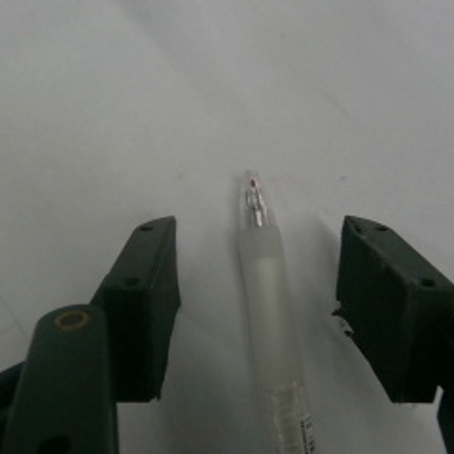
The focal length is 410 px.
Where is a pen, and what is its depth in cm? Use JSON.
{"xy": [275, 343], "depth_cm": 10.6}
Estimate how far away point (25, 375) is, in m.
0.056
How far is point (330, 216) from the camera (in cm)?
11.6
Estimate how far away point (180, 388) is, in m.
0.109
